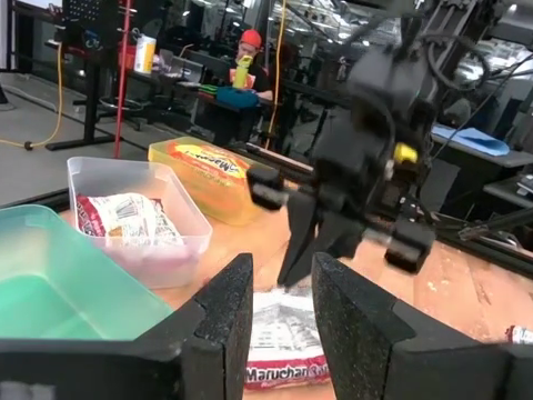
What's the remaining forward stroke to the yellow plastic bin at column 211, row 168 (cm)? Leave out the unit. -> 40.9
L/R offset to the yellow plastic bin at column 211, row 168 from the tips (cm)? Leave out the unit. Positive means right. -> -6.4
